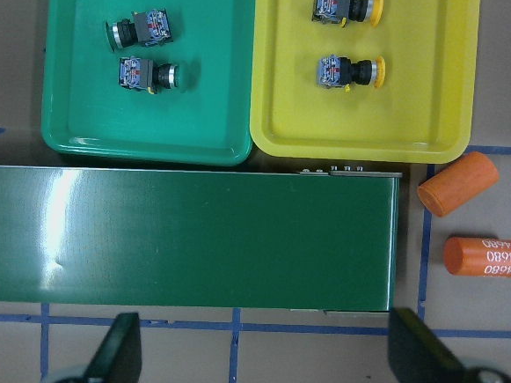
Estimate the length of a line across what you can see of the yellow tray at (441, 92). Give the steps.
Real span ~ 26.7 cm
Edge pixels: (253, 52), (475, 63)
Span in pixels = sqrt((475 - 253)**2 + (63 - 52)**2) = 222 px
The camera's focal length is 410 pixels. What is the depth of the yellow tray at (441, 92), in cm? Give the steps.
Distance = focal length * real span / span in pixels = 410 * 26.7 / 222 = 49.3 cm
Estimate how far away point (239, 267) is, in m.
0.45
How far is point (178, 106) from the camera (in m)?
0.51
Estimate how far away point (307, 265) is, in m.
0.45
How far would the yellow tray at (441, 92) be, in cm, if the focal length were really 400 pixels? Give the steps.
Distance = focal length * real span / span in pixels = 400 * 26.7 / 222 = 48.1 cm
